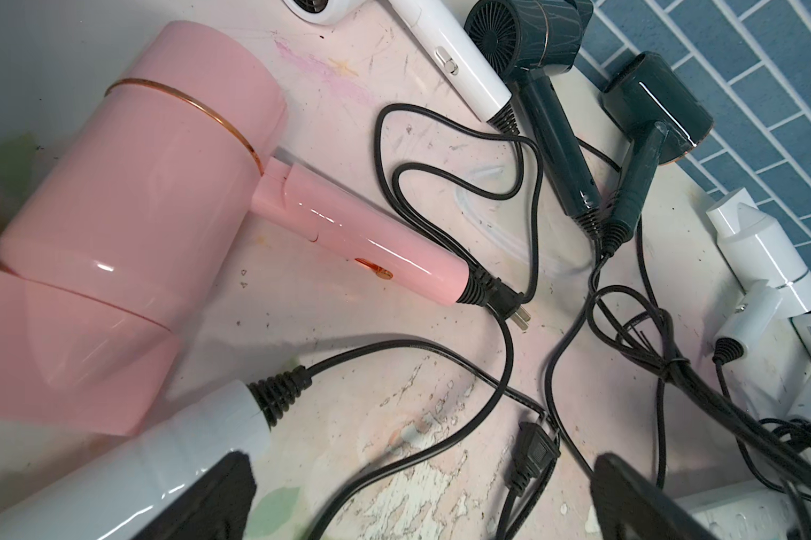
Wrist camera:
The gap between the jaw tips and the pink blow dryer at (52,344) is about 127 mm.
